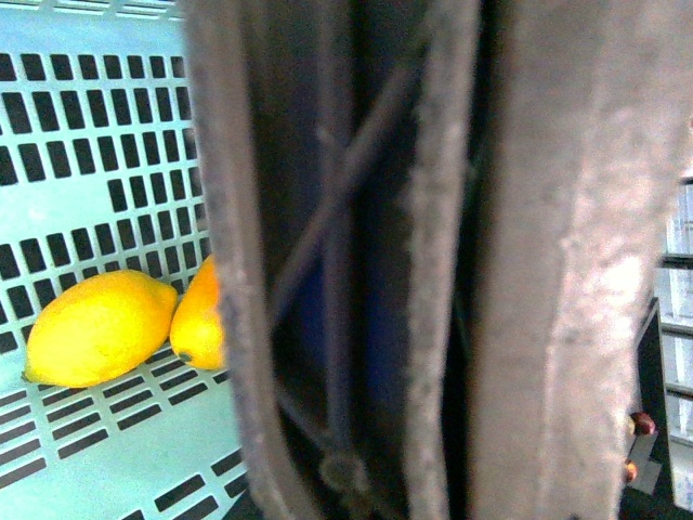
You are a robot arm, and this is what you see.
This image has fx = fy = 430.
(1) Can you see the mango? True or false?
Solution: True
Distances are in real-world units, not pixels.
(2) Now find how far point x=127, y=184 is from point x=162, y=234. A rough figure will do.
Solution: 4 centimetres
